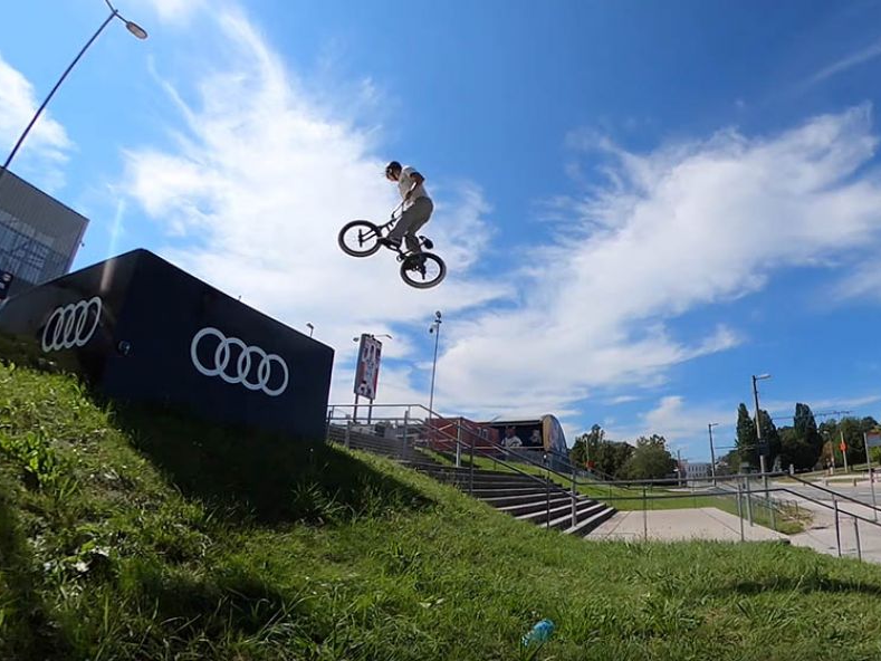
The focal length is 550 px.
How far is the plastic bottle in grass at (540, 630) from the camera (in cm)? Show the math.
Edges: (524, 645), (552, 621)
True span ≈ 23.0 cm
Span in pixels = √((552 − 524)² + (645 − 621)²) = 37 px
Depth = focal length × true span / span in pixels = 550 × 23.0 / 37 = 341.9 cm
